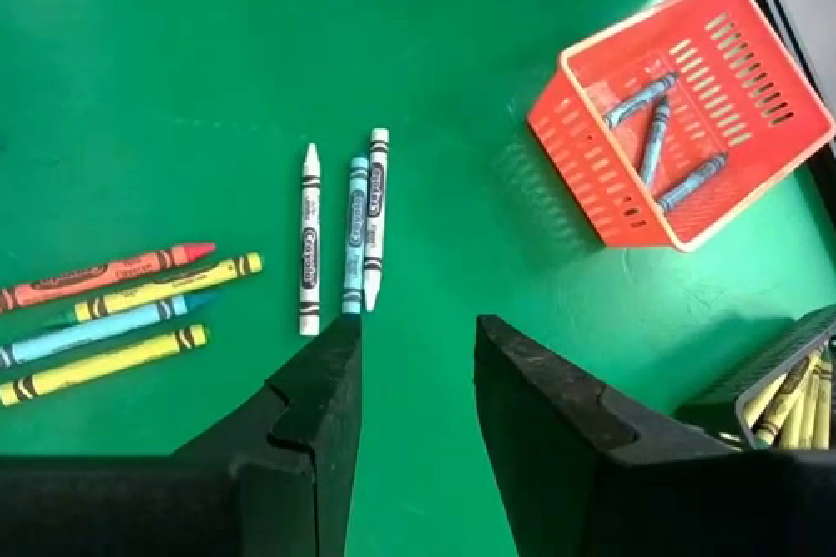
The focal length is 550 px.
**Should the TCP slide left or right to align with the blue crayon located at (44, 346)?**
I'd say left.

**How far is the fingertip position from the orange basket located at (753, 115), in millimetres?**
Close to 329 mm.

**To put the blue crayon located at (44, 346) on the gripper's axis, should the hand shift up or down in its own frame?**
For pointing at the blue crayon located at (44, 346), the required vertical shift in the gripper's own frame is down.

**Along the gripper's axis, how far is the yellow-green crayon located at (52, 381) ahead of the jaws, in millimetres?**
About 82 mm.

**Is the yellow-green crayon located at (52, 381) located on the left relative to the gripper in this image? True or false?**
True.

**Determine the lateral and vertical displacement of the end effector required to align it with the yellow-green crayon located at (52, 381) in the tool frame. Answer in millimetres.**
It's 137 mm to the left and 64 mm down.

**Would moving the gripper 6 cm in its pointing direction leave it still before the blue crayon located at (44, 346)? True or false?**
True.

